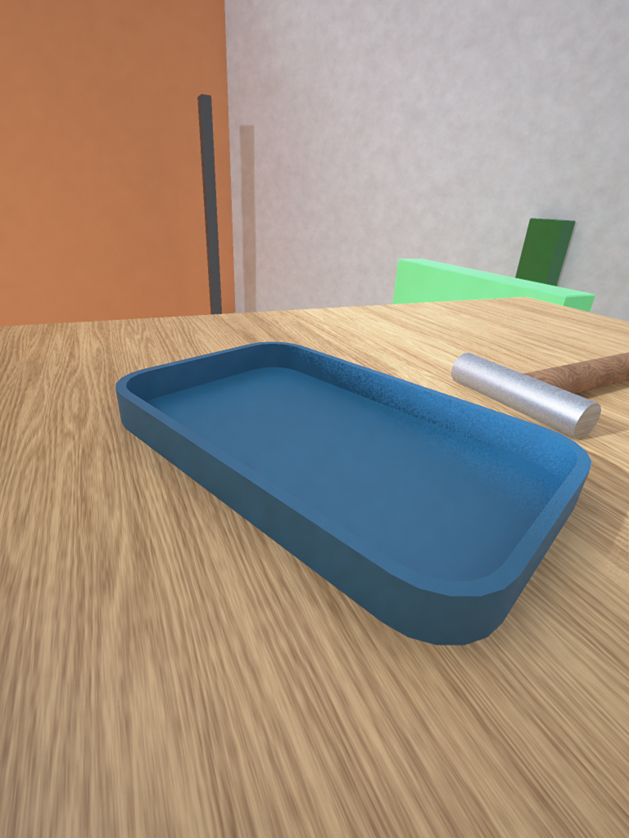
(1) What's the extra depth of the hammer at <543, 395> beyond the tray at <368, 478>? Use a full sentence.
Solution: The depth of the hammer at <543, 395> exceeds that of the tray at <368, 478> by 6.7 centimetres.
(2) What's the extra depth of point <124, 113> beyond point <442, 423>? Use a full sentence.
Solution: The depth of point <124, 113> exceeds that of point <442, 423> by 222.2 centimetres.
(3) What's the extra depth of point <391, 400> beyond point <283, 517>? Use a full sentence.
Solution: The depth of point <391, 400> exceeds that of point <283, 517> by 13.2 centimetres.
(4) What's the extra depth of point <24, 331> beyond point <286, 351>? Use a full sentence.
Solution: The depth of point <24, 331> exceeds that of point <286, 351> by 7.4 centimetres.
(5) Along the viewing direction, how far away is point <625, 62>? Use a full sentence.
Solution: Point <625, 62> is at a depth of 213.8 centimetres.
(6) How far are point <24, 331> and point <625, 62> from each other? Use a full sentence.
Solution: A string stretched from point <24, 331> to point <625, 62> would measure 303.0 centimetres.
